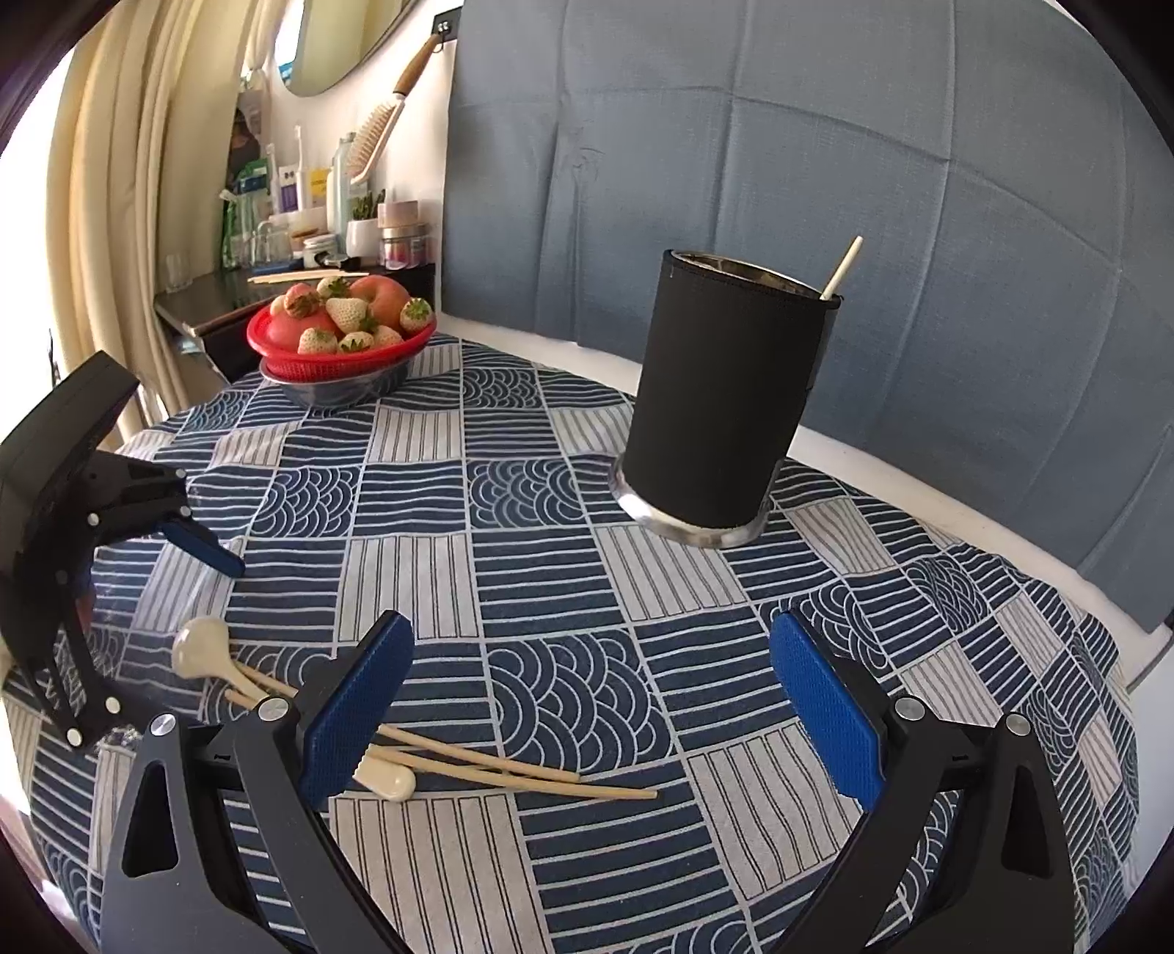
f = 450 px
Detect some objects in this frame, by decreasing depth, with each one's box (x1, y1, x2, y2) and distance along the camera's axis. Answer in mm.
- white plant pot: [346, 219, 380, 263], 520 mm
- strawberry: [399, 297, 432, 337], 350 mm
- red apple: [349, 274, 409, 332], 348 mm
- strawberry: [372, 324, 404, 349], 330 mm
- clear bowl: [260, 357, 411, 409], 328 mm
- strawberry: [316, 275, 349, 301], 317 mm
- strawberry: [325, 298, 374, 335], 309 mm
- strawberry: [338, 331, 373, 353], 306 mm
- red apple: [267, 305, 339, 353], 291 mm
- strawberry: [283, 283, 321, 318], 291 mm
- strawberry: [297, 327, 339, 354], 282 mm
- red plastic basket: [247, 305, 436, 382], 282 mm
- black cylindrical container: [612, 250, 842, 547], 210 mm
- wooden chopstick: [225, 688, 659, 800], 147 mm

